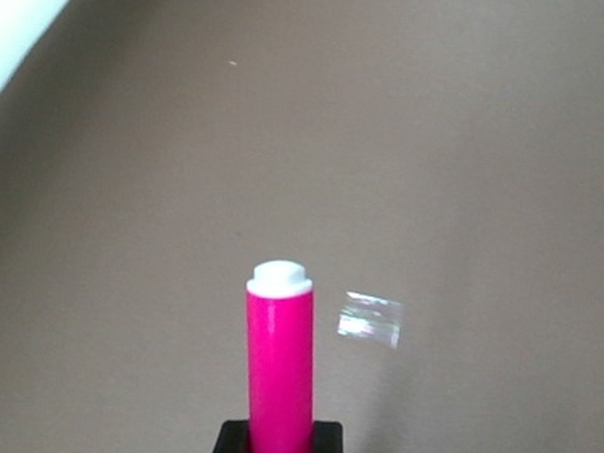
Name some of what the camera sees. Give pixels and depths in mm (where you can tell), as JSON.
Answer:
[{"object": "small clear scrap", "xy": [371, 321]}, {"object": "pink marker", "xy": [279, 363], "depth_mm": 138}]

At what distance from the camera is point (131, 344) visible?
0.323 metres

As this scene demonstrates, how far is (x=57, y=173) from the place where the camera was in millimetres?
376

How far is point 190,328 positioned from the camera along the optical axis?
32.3cm

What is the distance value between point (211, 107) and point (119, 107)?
59 mm

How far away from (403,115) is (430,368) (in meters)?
0.151

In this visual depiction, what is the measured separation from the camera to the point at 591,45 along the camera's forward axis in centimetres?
37.7

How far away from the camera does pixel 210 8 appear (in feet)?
1.392

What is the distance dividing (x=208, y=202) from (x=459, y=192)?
5.53 inches

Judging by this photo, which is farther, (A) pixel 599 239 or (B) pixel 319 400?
(A) pixel 599 239

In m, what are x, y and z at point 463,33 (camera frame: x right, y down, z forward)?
(0.102, -0.123, 0.392)

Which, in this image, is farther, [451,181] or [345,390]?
[451,181]

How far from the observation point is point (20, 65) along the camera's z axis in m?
0.419

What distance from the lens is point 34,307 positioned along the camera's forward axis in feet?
1.109

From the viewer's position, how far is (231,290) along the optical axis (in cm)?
33.0

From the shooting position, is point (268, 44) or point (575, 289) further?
point (268, 44)

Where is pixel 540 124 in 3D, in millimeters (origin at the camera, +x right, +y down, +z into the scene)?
(137, -59, 355)

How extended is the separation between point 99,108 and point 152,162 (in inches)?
2.27
